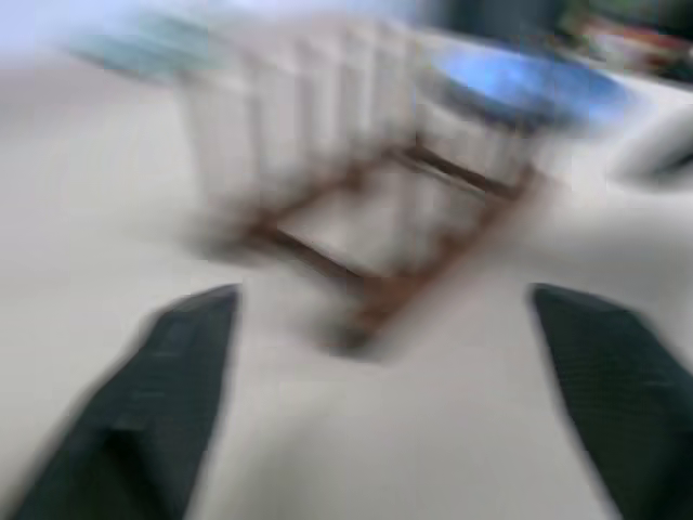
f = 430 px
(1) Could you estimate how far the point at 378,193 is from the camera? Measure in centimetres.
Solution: Somewhere near 30.0 centimetres.
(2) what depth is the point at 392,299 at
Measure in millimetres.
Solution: Estimated at 192 millimetres.
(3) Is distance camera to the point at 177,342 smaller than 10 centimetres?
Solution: yes
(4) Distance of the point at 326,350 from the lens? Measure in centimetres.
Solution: That's 19.1 centimetres.
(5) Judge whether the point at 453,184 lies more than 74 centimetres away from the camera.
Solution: no
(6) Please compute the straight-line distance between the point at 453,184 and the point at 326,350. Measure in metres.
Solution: approx 0.180 metres
